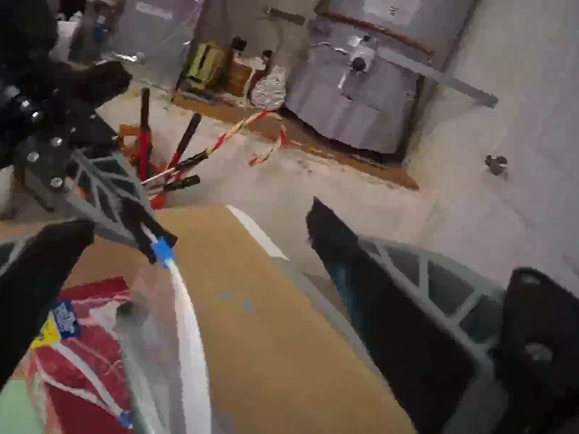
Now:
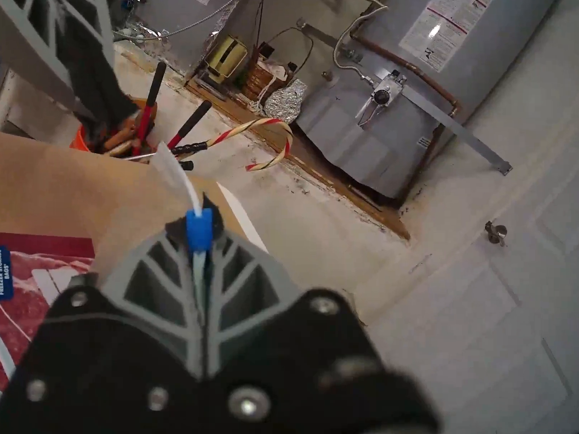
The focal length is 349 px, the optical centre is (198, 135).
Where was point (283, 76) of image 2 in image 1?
[261, 66]
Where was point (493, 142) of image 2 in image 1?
[473, 80]
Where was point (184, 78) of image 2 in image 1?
[169, 93]
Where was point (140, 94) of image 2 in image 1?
[132, 121]
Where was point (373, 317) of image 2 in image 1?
hidden
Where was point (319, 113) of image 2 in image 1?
[304, 92]
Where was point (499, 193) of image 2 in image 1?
[491, 126]
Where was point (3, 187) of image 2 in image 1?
hidden
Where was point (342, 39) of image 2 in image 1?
[309, 17]
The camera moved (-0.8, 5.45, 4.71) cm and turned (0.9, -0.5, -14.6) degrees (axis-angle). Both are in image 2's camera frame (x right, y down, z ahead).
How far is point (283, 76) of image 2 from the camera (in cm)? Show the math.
Match in image 1: (261, 66)
Lens distortion: small
Without the rotation = (261, 66) rotated by (-0.9, 0.5, 14.6) degrees = (279, 90)
Disparity in y = 90 − 76 = 14 px
Pixels from centre = 90 − 135 = -45 px
Depth = (focal length × move down − pixels from centre × move ahead) / disparity = (349 × 5.45 − (-45) × 4.71) / 14 = (1902.05 − (-211.95)) / 14 = 2114 / 14 = 151.0 cm
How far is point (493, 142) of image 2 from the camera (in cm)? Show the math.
Match in image 1: (473, 80)
Lens distortion: too large to triangulate
Depth by eye ≈ 124.6 cm
